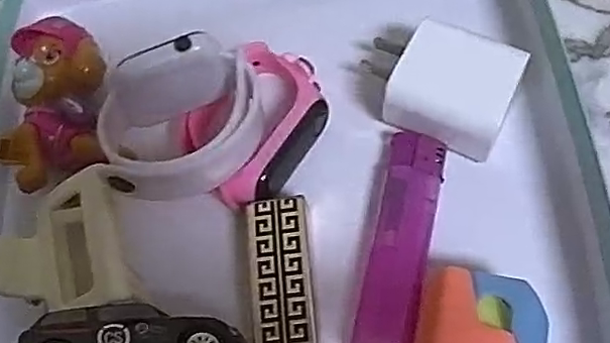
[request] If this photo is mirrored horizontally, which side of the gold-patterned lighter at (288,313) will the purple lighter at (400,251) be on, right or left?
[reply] left
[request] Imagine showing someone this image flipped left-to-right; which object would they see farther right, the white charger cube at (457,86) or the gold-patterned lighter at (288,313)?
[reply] the gold-patterned lighter
